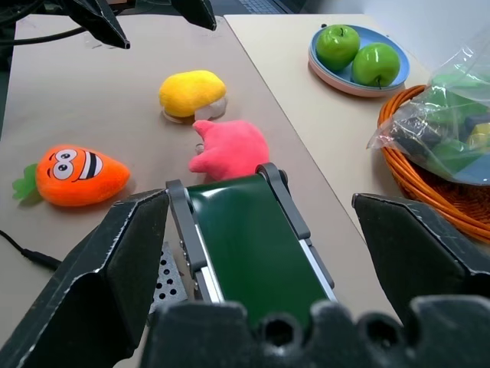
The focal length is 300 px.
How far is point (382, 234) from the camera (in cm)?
8.5
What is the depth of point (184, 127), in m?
0.432
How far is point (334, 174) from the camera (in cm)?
42.2
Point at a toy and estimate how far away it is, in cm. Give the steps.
Position in the image: (235, 146)
Edge pixels: (204, 150), (268, 150)
Apparent span = 268 - 204 = 64 px
Actual span ~ 8.0 cm
Distance from the camera = focal length * actual span / apparent span = 300 * 8.0 / 64 = 37.5 cm
